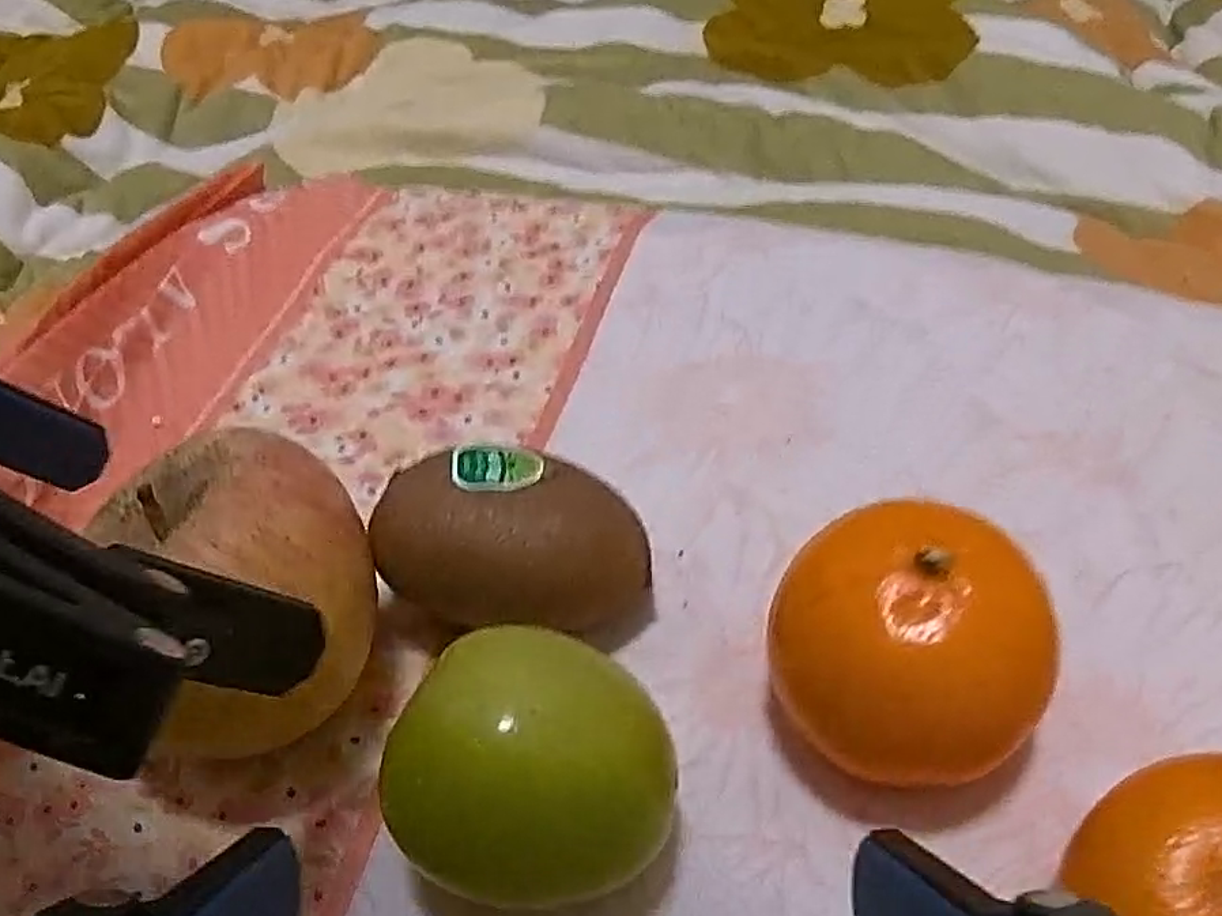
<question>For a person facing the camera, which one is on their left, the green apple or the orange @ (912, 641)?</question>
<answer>the orange</answer>
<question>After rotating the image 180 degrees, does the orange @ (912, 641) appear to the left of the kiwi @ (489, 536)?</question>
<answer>yes</answer>
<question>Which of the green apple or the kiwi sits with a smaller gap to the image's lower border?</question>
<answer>the green apple</answer>
